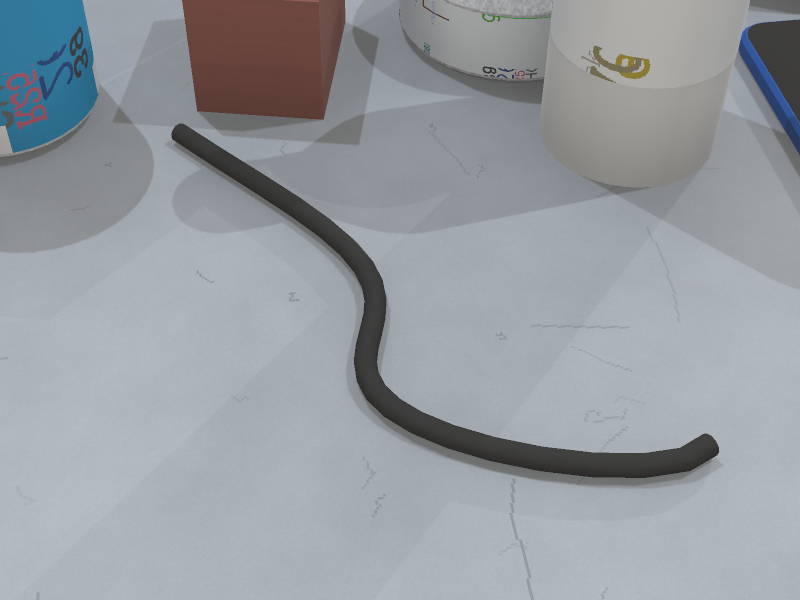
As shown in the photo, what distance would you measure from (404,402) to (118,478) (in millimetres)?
78

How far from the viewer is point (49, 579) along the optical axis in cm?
30.3

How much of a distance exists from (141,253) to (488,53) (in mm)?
141

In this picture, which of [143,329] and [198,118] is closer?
[143,329]

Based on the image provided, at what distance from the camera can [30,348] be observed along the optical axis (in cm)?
35.5

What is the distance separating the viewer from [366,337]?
351mm

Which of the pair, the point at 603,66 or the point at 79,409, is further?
the point at 603,66

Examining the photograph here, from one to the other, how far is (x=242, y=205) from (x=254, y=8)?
0.06 meters

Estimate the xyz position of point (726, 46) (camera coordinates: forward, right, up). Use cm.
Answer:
(37.6, 9.9, 7.7)

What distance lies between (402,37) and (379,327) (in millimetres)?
153

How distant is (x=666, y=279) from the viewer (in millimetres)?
377

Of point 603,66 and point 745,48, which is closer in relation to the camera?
point 603,66

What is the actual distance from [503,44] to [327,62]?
6.1cm

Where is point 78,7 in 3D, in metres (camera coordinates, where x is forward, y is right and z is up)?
(0.402, -0.105, 0.095)

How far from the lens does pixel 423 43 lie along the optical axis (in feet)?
1.47

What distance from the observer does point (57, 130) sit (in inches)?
16.21

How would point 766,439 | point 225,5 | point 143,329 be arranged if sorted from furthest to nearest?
point 225,5 > point 143,329 > point 766,439

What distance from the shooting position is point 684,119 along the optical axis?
38.9 centimetres

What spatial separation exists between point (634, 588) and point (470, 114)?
190 millimetres

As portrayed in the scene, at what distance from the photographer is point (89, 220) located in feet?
1.29

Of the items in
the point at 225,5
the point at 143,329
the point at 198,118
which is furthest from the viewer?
the point at 198,118

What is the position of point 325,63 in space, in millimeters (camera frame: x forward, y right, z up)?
(423, -25, 81)

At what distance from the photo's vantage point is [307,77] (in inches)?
16.42
